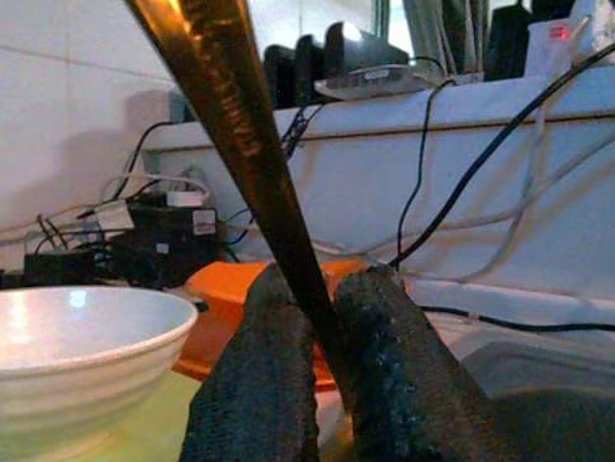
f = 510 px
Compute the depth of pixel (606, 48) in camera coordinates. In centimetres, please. Looks like 44.1 cm.
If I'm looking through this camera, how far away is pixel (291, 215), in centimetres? Estimated at 7.6 cm.
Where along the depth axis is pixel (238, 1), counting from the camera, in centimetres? I'd estimate 6.0 cm.
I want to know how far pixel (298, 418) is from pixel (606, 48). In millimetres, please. About 493 mm apart.
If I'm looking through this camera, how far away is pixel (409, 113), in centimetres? It's 54.2 cm away.
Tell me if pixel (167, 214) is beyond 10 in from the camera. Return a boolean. True
